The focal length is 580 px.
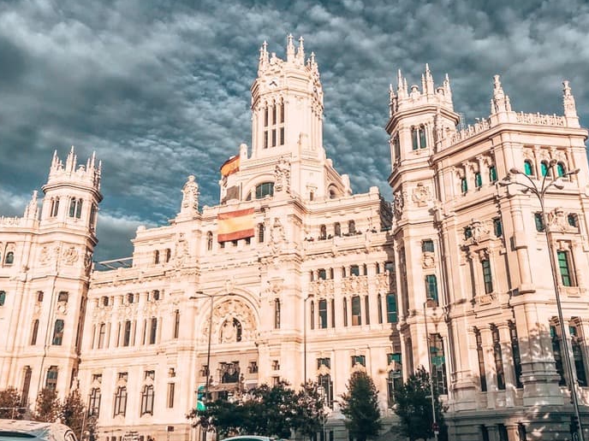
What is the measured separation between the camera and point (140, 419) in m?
65.8

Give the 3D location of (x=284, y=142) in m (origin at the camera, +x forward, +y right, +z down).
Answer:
(76.61, -1.29, -10.32)

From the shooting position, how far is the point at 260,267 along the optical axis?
64.7 m

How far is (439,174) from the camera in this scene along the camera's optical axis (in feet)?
175

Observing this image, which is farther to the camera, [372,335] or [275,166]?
[275,166]

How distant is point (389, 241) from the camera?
60167mm

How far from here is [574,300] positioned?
4315cm

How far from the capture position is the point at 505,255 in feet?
150

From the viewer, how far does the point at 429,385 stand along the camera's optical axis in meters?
44.3

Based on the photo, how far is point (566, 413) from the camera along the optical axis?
39.6 meters

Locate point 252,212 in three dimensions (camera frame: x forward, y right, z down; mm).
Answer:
(68300, -4843, -961)

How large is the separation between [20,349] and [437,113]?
178ft

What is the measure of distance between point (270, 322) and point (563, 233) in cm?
3060

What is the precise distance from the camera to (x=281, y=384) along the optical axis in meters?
49.3

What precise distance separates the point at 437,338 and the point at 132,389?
120 ft

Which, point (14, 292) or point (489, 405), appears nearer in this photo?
point (489, 405)

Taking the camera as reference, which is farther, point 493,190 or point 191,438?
point 191,438

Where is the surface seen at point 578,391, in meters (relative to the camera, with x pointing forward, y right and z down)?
(41.14, 20.06, 12.07)

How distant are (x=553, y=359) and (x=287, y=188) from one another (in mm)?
34629

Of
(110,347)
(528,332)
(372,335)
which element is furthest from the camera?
(110,347)

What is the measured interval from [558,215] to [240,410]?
96.5ft

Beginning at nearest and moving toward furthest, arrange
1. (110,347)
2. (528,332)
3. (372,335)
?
(528,332), (372,335), (110,347)

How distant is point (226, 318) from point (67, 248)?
77.0 ft
